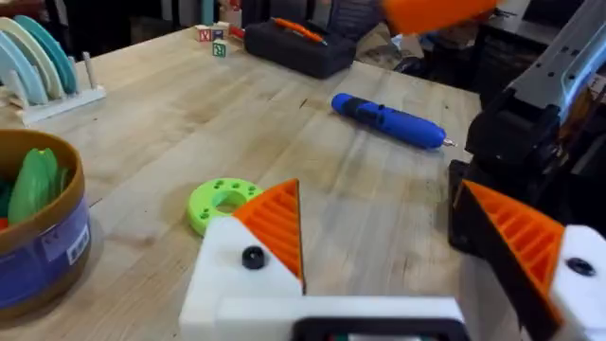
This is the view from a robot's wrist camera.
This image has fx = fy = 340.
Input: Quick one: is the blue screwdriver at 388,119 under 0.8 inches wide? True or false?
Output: false
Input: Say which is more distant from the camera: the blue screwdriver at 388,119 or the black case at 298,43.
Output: the black case
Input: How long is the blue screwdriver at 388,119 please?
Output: 9.1 inches
